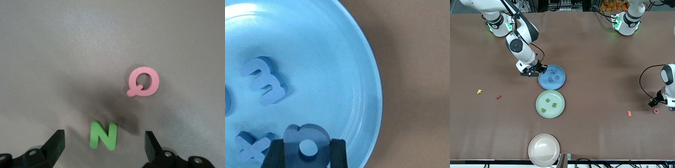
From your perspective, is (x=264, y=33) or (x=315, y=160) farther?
(x=264, y=33)

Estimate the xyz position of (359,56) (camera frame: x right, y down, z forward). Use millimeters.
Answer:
(15, -19, 210)

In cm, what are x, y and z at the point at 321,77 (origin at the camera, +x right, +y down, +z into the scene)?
(-1.3, -0.5, 23.1)

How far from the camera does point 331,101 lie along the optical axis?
23.4 cm

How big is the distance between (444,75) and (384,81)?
43mm

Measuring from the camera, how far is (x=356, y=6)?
215 mm

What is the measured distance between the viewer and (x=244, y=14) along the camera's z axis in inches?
8.87

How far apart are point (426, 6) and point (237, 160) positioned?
19.9 cm

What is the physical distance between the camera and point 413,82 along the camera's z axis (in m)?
0.227

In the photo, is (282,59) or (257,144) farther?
(257,144)

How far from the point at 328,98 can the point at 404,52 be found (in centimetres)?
6.6

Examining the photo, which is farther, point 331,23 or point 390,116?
point 390,116

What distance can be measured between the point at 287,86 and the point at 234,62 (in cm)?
4.8

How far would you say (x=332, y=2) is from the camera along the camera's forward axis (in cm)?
19.2

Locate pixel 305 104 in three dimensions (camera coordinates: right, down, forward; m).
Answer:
(-0.025, 0.015, 0.240)

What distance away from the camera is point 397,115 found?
9.34 inches

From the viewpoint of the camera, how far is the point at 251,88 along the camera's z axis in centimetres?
24.2

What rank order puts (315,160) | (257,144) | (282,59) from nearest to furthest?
(315,160) → (282,59) → (257,144)

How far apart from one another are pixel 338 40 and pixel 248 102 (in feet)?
0.306

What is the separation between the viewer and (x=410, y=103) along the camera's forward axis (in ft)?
0.762

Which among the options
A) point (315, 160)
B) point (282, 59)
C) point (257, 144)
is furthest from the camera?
point (257, 144)

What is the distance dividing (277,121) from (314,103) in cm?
3.6

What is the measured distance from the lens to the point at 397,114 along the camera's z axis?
0.237m
